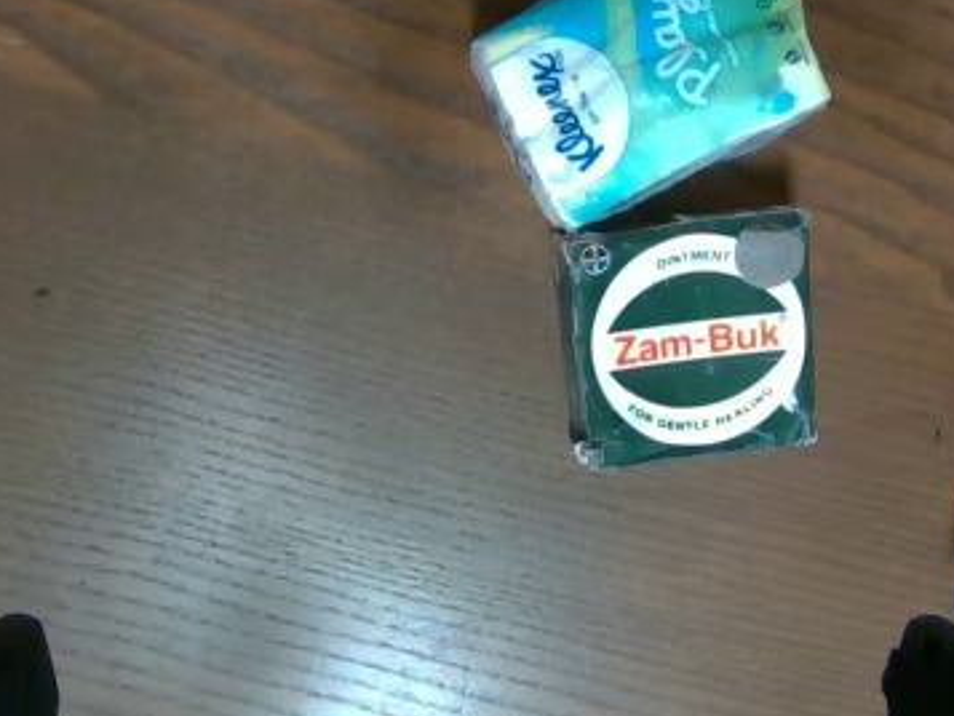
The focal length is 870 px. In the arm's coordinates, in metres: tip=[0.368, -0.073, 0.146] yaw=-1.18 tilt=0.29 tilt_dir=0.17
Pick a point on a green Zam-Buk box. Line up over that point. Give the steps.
Green Zam-Buk box: at (685, 319)
Going straight down, the gripper lands at: (425, 386)
Gap right in the picture ≈ 0.067 m
Gap up in the picture ≈ 0.022 m
Picture right, in the arm's axes = (cos(yaw), sin(yaw)) = (cos(-1.18), sin(-1.18)) = (0.381, -0.925)
Picture up, in the arm's axes = (-sin(yaw), cos(yaw)) = (0.925, 0.381)
Move = gap right · picture right + gap up · picture up = 0.067 · (0.381, -0.925) + 0.022 · (0.925, 0.381) = (0.046, -0.054) m
Goal = tip + move = (0.368, -0.073) + (0.046, -0.054) = (0.414, -0.127) m
Length of the move = √(0.046² + (-0.054)²) = 0.071 m
Lined up to begin with (within 0.02 m)? 0.071 ≥ 0.02, so no
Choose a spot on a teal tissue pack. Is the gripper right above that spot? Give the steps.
Teal tissue pack: at (650, 76)
Going straight down, the gripper lands at: (425, 386)
Gap right in the picture ≈ 0.052 m
Gap up in the picture ≈ 0.080 m
Picture right, in the arm's axes = (cos(yaw), sin(yaw)) = (cos(-1.18), sin(-1.18)) = (0.381, -0.925)
Picture up, in the arm's axes = (-sin(yaw), cos(yaw)) = (0.925, 0.381)
Move = gap right · picture right + gap up · picture up = 0.052 · (0.381, -0.925) + 0.080 · (0.925, 0.381) = (0.094, -0.018) m
Goal = tip + move = (0.368, -0.073) + (0.094, -0.018) = (0.462, -0.091) m
Length of the move = √(0.094² + (-0.018)²) = 0.096 m
Lined up (within 0.02 m)? 0.096 ≥ 0.02, so no
